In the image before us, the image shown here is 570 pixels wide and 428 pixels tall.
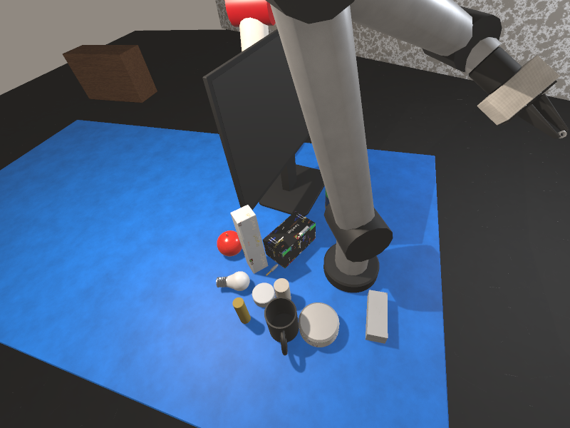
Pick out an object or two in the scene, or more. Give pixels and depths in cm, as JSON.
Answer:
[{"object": "bulb", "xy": [234, 281], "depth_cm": 65.7}, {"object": "block", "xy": [377, 317], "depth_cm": 58.2}, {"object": "can", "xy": [318, 324], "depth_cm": 57.8}, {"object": "monitor", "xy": [263, 128], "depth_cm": 62.7}]

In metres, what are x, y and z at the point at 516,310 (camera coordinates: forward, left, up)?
(1.207, -0.995, -0.414)

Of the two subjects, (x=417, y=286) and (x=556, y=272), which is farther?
(x=556, y=272)

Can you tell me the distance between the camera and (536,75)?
1.806 feet

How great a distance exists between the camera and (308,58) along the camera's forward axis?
0.960 ft

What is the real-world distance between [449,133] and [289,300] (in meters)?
2.134

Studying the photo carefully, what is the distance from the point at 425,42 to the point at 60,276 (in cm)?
100.0

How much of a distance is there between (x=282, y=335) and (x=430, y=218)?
52.8 centimetres

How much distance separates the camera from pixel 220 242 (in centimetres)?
72.1

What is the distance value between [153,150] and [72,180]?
0.311m

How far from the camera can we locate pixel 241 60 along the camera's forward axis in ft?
1.635

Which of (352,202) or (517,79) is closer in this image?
(352,202)

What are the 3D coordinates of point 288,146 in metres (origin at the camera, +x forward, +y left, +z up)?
(0.775, -0.011, 0.186)

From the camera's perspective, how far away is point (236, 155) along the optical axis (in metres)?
0.562

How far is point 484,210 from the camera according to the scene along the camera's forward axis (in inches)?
62.85

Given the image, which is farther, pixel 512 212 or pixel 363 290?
pixel 512 212

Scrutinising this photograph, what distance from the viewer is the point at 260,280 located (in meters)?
0.700

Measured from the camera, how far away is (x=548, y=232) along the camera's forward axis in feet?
4.787
